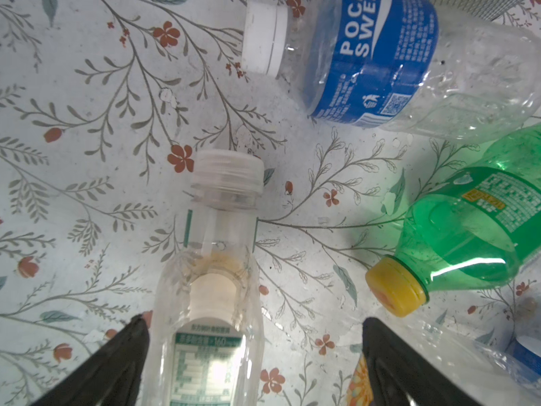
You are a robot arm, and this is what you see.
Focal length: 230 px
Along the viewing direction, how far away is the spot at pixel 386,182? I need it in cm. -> 17.1
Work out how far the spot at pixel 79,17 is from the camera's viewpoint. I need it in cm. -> 13.5
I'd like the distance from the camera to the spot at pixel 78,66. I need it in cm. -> 13.6
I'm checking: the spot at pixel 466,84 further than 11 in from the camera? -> no
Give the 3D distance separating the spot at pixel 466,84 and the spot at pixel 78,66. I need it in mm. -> 220
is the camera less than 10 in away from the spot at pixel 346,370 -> yes
